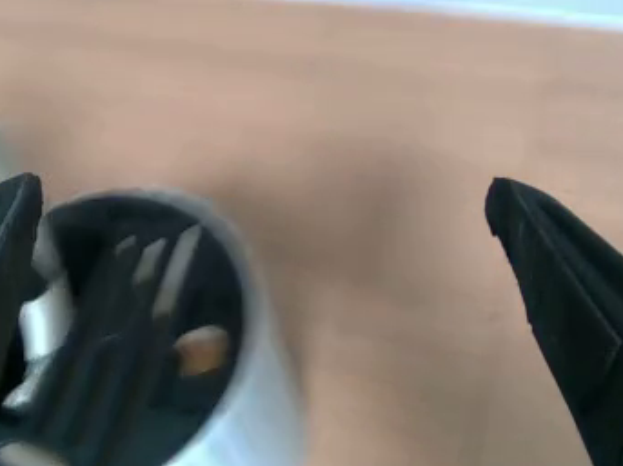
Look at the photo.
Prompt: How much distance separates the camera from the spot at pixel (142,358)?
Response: about 238 mm

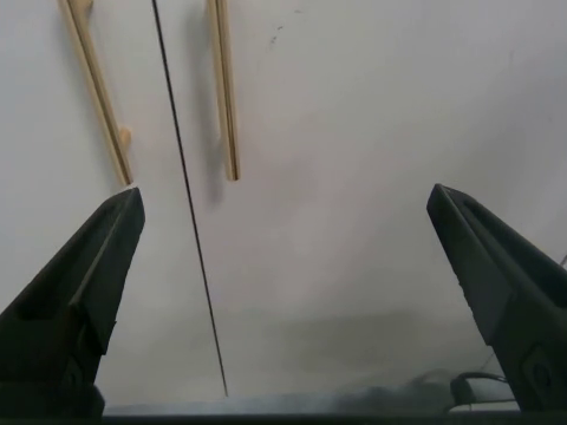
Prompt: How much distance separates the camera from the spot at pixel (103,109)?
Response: about 231 mm

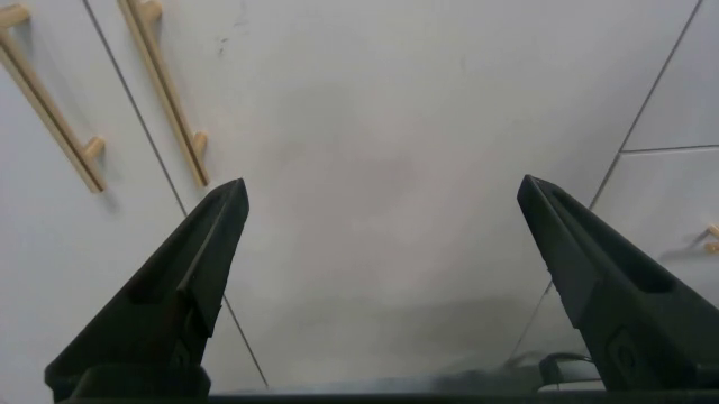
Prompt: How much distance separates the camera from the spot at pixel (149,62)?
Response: about 218 mm

